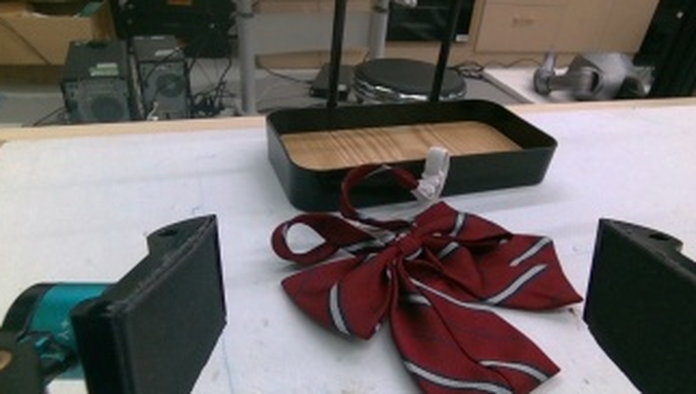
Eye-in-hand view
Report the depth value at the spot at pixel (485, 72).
284.3 centimeters
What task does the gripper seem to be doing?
Reaching to pick up a bow
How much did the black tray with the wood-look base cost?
Can't tell from the photo
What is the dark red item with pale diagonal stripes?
It is a fabric bow tie with long tails and a neck strap.
